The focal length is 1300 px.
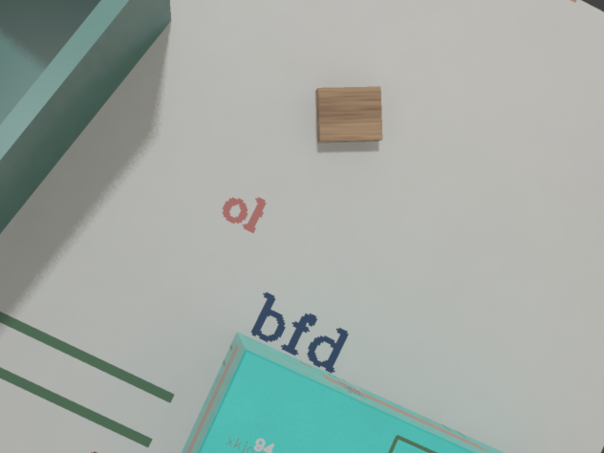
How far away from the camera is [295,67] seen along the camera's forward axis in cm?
49.7

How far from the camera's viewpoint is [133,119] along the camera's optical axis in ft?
1.61

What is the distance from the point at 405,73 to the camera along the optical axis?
501 mm

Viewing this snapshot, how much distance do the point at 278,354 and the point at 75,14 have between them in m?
0.15

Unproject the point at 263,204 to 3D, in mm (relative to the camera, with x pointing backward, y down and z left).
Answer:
(-496, -9, 15)

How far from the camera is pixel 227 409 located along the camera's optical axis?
1.385ft

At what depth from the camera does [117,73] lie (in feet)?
1.51

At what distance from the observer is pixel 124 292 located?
0.49m

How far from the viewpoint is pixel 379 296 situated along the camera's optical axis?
19.69 inches

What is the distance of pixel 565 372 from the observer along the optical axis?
506 mm

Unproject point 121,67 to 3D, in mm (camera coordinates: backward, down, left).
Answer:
(-461, -56, 64)

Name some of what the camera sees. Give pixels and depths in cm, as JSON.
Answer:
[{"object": "block", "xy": [349, 114], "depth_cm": 48.9}]
